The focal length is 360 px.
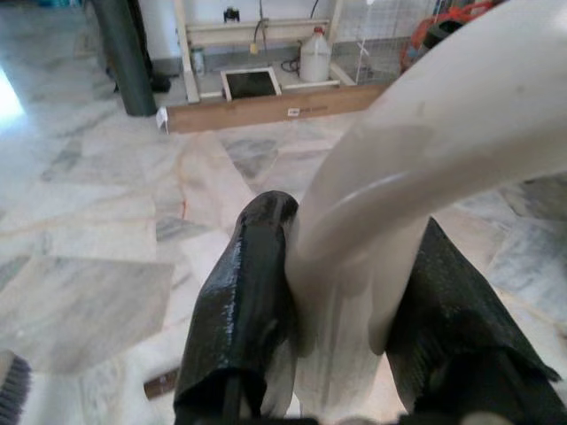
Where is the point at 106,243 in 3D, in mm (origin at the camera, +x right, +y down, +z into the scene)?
(-514, 101, 1027)

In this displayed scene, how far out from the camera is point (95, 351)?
0.809 meters

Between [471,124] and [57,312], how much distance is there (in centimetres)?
103.6

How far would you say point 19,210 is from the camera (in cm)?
111.4

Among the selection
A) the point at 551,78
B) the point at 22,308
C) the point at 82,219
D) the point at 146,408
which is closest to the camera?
the point at 551,78

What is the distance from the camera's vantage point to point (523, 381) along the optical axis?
7.5cm

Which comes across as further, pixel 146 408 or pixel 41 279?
pixel 41 279

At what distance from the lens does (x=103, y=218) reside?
3.606 ft

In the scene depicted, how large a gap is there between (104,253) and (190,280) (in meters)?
0.269

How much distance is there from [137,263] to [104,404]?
1.163 ft

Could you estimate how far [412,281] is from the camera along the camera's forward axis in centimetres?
6.7

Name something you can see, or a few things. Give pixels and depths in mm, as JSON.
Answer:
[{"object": "dark strip", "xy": [165, 382], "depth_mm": 745}]

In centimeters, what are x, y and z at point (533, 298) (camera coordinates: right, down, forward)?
(66.4, 24.0, 95.5)

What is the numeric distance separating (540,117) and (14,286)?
115.5cm

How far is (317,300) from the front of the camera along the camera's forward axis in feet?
0.206

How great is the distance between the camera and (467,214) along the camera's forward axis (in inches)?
46.39

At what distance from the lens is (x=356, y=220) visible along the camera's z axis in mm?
75

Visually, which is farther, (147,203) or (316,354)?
(147,203)
